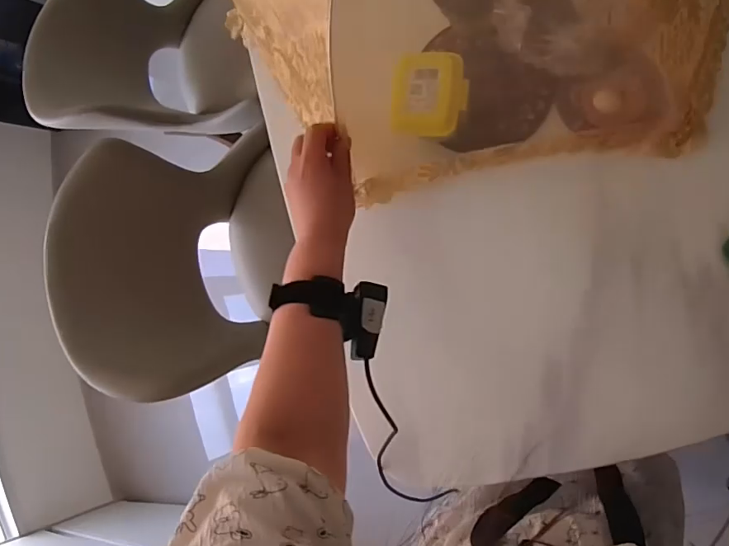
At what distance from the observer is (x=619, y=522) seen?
0.391 meters

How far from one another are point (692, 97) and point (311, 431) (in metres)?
0.466

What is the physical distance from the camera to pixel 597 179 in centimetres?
47.2

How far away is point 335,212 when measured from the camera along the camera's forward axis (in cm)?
45.0

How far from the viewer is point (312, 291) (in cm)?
41.4

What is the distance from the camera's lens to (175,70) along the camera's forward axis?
3.820 feet

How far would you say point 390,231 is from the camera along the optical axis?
67.9 cm

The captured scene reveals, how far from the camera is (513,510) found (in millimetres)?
442

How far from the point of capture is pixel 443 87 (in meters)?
0.469

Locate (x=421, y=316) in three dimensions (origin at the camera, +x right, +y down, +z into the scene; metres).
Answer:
(0.069, 0.053, 0.619)

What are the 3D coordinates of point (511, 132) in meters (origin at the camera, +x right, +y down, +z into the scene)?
(0.153, -0.149, 0.504)

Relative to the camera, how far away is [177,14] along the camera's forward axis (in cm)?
117.3

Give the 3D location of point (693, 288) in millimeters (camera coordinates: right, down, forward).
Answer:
(322, 16, 423)
